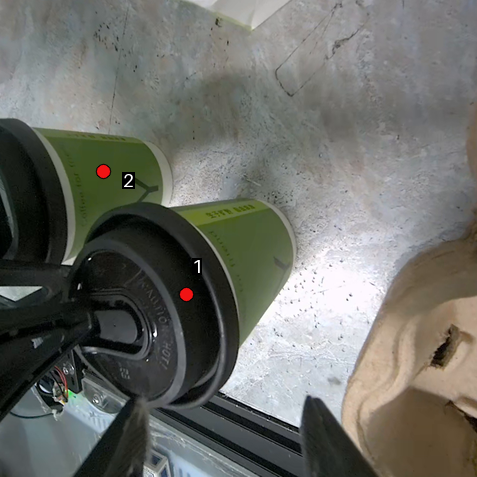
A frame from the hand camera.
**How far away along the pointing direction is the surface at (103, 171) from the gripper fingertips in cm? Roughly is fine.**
14

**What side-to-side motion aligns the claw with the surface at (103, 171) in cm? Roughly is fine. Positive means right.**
-7

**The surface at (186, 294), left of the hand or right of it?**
left

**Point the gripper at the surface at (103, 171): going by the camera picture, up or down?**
up

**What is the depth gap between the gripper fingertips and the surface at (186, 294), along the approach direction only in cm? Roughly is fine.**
4

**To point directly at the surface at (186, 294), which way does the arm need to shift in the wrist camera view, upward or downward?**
up

